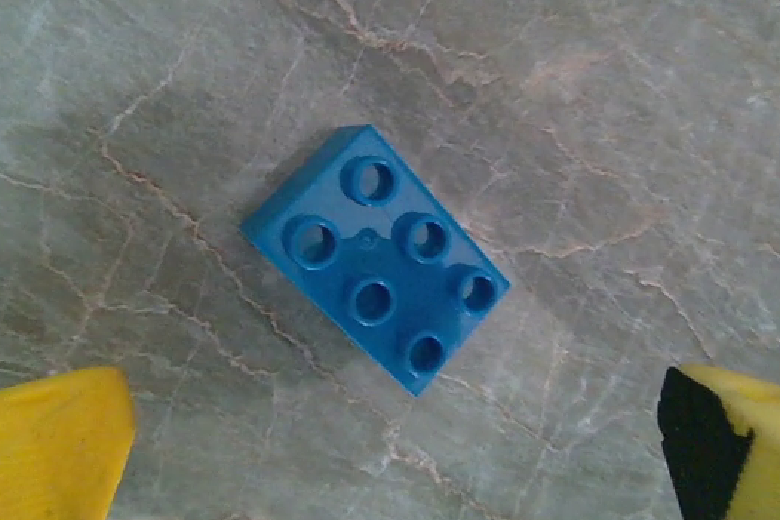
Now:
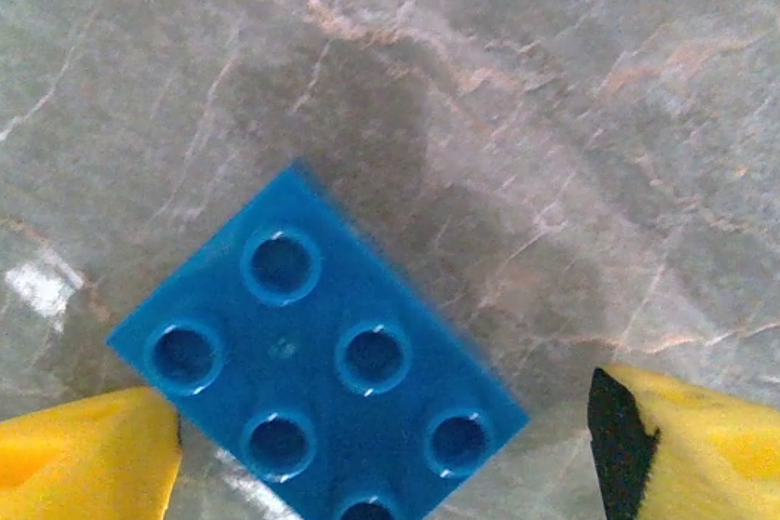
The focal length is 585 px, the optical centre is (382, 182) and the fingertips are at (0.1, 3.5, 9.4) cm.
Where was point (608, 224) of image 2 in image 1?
[532, 172]
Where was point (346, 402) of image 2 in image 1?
[408, 274]
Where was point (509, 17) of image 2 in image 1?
[472, 36]
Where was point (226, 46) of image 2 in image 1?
[294, 49]
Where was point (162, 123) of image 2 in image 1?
[249, 102]
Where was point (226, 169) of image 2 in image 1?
[294, 136]
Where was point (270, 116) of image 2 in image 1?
[324, 98]
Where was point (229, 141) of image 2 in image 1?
[296, 116]
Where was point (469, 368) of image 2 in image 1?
[479, 251]
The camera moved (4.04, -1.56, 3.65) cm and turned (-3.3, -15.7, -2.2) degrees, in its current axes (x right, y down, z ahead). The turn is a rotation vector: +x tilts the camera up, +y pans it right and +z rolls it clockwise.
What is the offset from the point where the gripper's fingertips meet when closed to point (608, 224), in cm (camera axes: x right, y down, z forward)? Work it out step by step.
In image 1: (532, 172)
Lens distortion: small
With the camera's turn undone = (532, 172) rotated by (3.3, 15.7, 2.2) degrees = (723, 145)
Shift in x = 723 - 608 = 115 px
Pixels from centre = 723 - 382 = 341 px
Depth = (focal length * move right - pixels from centre * move ahead) / shift = (585 * 4.04 - 341 * 3.65) / 115 = (2363.4 - 1244.65) / 115 = 1118.75 / 115 = 9.7 cm
Right of the camera = (x - centre x) * depth / focal length = (608 - 382) * 9.7 / 585 = 3.7 cm
Down from the camera = (y - centre y) * depth / focal length = (224 - 182) * 9.7 / 585 = 0.7 cm
From the fingertips = (right, down, depth) - fingertips = (3.7, 0.7, 9.7) - (0.1, 3.5, 9.4) = (3.6, -2.8, 0.3) cm
If I closed now, would that point be between the fingertips? no
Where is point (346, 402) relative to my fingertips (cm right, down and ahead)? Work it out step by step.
In image 1: (408, 274)
Lens distortion: small
With the camera's turn undone = (408, 274) rotated by (3.3, 15.7, 2.2) degrees = (571, 247)
Shift in x = 571 - 346 = 225 px
Pixels from centre = 571 - 382 = 189 px
Depth = (focal length * move right - pixels from centre * move ahead) / shift = (585 * 4.04 - 189 * 3.65) / 225 = (2363.4 - 689.85) / 225 = 1673.55 / 225 = 7.4 cm
Right of the camera = (x - centre x) * depth / focal length = (346 - 382) * 7.4 / 585 = -0.5 cm
Down from the camera = (y - centre y) * depth / focal length = (402 - 182) * 7.4 / 585 = 2.8 cm
From the fingertips = (right, down, depth) - fingertips = (-0.5, 2.8, 7.4) - (0.1, 3.5, 9.4) = (-0.6, -0.7, -2.0) cm
If I closed now, would that point be between the fingertips? maybe
